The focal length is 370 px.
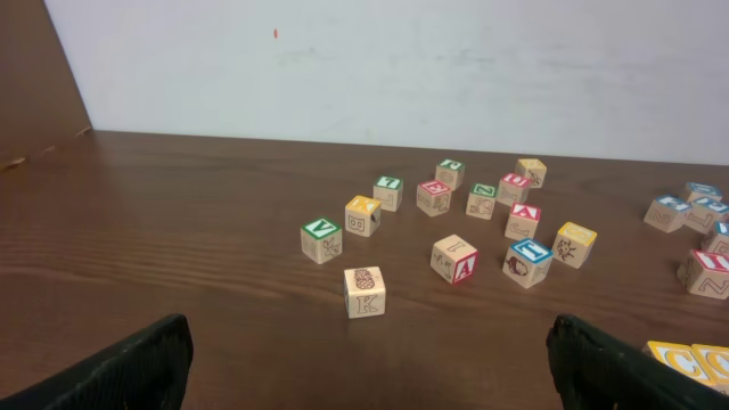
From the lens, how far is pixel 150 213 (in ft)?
1.43

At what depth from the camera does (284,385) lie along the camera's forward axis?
0.26m

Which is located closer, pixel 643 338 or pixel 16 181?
pixel 643 338

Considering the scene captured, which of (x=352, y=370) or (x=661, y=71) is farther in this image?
(x=661, y=71)

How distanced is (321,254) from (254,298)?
0.241 ft

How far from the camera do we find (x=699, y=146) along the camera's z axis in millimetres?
577

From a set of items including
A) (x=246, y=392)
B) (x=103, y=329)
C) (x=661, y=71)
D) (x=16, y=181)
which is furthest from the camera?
(x=661, y=71)

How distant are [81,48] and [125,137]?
0.15 m

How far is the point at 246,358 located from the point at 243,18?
48.3 cm

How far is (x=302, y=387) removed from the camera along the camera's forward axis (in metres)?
0.26

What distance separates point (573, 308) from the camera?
0.32 m

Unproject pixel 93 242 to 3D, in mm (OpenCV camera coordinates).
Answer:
(-287, 38, 386)

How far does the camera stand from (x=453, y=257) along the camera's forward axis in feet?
1.09

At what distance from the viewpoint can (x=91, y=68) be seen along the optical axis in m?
0.60

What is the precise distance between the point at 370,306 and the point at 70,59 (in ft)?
2.16

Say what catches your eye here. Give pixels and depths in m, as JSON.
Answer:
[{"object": "brown panel", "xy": [27, 79], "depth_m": 0.544}, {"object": "plain pale wall", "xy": [398, 68], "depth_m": 0.559}]

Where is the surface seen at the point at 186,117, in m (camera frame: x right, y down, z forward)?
(-0.310, -0.151, 0.634)

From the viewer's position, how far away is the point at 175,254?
1.218ft
